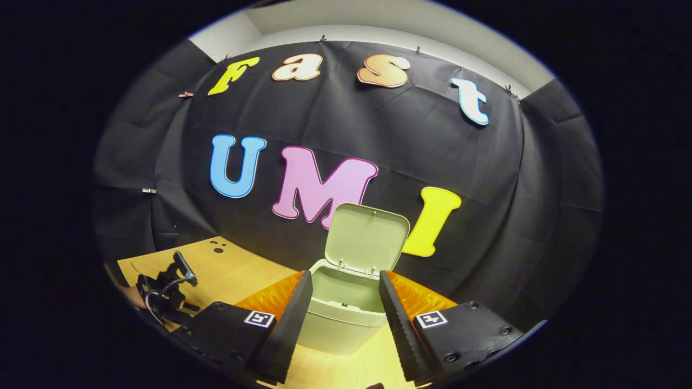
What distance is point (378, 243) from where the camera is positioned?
1.344 feet

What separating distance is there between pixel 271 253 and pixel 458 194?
83.6 centimetres

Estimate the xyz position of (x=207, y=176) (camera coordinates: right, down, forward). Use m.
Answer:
(-0.654, -0.127, 0.609)

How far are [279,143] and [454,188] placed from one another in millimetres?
651

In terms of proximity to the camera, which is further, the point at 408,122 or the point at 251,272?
the point at 251,272

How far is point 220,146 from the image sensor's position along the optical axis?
0.56m

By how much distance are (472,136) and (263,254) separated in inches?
43.21

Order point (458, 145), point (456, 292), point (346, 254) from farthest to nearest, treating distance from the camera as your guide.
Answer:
point (456, 292) > point (458, 145) > point (346, 254)

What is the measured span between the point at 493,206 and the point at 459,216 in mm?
175

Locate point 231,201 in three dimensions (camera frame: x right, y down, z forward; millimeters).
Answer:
(-519, 8, 658)

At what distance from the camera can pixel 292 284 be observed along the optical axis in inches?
4.57

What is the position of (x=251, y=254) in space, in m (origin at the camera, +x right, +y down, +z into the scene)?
(-0.498, 0.323, 0.769)

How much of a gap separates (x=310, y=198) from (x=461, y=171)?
547 mm

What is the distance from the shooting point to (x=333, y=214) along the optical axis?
42.1 centimetres

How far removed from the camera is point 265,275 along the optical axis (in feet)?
2.08

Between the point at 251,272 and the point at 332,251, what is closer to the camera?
the point at 332,251

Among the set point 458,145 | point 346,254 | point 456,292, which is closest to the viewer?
point 346,254

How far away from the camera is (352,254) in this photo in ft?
1.41

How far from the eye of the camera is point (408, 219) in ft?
1.84

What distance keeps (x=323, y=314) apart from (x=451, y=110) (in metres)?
0.80

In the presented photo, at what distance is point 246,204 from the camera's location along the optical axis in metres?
0.66

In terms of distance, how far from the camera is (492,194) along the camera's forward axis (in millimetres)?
493

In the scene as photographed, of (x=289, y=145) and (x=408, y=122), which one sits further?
(x=289, y=145)
